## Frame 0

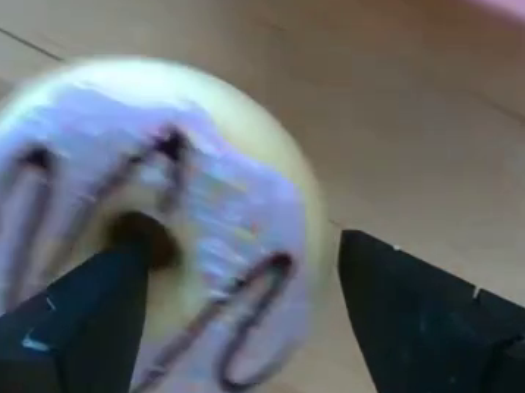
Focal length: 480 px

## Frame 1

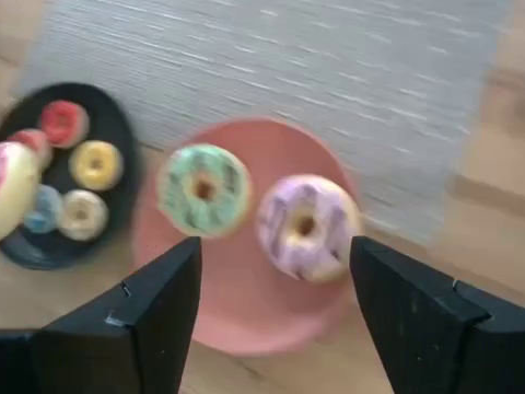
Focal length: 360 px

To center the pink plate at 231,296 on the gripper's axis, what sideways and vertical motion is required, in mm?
left 27mm / down 140mm
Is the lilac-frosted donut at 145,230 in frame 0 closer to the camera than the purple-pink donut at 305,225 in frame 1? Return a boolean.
true
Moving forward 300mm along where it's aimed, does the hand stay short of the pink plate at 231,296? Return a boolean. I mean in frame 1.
false
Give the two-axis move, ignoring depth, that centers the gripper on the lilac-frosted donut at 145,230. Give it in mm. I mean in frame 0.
left 23mm / up 11mm
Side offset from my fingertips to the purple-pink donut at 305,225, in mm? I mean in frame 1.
right 35mm
